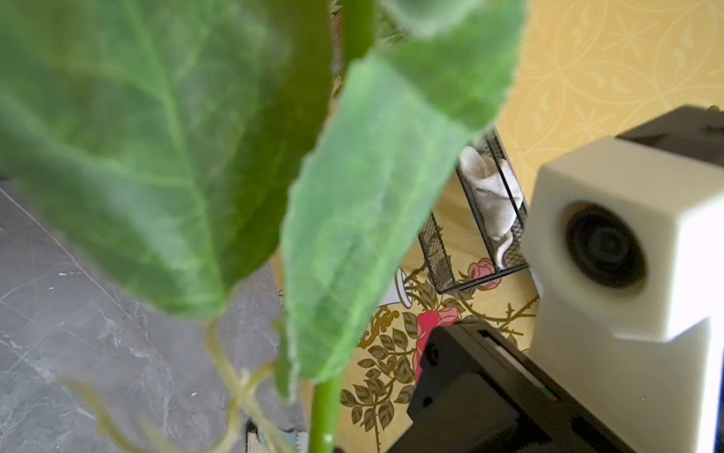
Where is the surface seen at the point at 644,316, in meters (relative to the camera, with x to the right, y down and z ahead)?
(0.058, 0.018, 0.095)

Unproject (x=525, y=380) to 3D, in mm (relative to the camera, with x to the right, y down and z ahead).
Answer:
(50, 45, 136)

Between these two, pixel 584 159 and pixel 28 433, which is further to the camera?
pixel 28 433

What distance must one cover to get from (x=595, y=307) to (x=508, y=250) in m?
0.471

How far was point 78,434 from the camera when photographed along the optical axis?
12.05 inches

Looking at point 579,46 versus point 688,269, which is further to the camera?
point 579,46

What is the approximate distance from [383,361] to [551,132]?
1.394 feet

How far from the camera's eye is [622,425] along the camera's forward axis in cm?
13.0

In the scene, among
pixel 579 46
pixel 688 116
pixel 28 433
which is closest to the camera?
pixel 688 116

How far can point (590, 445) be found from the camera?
0.125 meters

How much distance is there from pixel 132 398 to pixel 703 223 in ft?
1.400

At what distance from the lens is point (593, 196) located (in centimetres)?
9.7

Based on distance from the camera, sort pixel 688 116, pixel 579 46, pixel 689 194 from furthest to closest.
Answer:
pixel 579 46 → pixel 688 116 → pixel 689 194

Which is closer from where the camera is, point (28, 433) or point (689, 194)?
point (689, 194)

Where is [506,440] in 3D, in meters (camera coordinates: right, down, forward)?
(0.039, 0.055, 0.119)

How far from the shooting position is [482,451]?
11.5cm

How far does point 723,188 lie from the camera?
0.281ft

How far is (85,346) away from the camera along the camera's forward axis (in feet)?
1.106

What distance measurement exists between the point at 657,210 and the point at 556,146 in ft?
2.073

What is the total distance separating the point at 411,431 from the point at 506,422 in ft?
0.085

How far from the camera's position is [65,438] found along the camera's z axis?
0.967ft

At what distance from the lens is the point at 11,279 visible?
0.296 meters

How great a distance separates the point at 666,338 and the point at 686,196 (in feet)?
0.090
